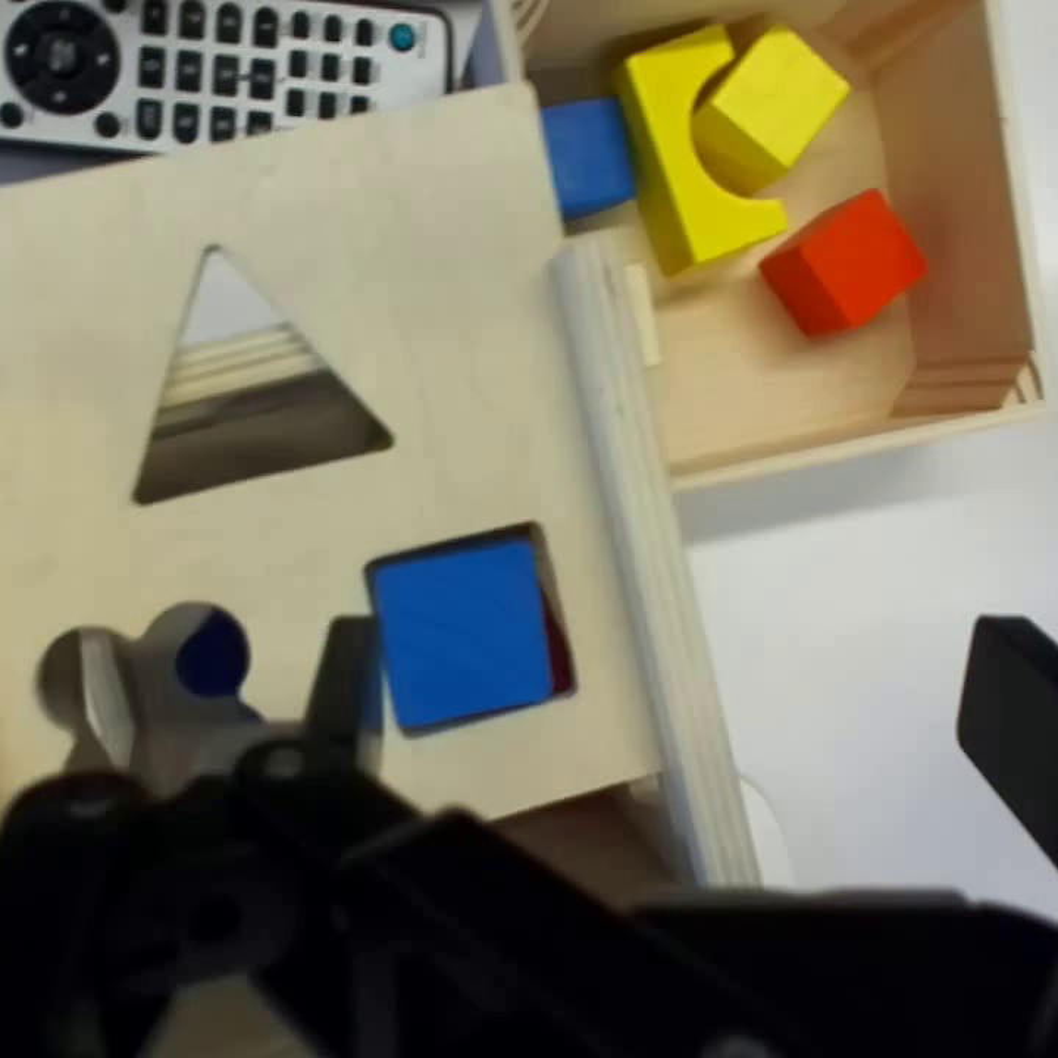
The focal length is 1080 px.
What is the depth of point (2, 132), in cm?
28.0
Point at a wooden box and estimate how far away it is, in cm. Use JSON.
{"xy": [2, 316], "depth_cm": 18.8}
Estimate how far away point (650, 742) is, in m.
0.201
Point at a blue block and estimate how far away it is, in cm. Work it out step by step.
Pixel: (465, 631)
Edges: (449, 552), (478, 714)
Apparent size = √((478 − 449)² + (714 − 552)²) = 165 px
Physical size ≈ 3.0 cm
Depth = focal length × physical size / apparent size = 1080 × 3.0 / 165 = 19.6 cm
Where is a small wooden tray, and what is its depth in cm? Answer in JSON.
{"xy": [966, 177], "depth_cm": 29.6}
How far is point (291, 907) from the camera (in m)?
0.114
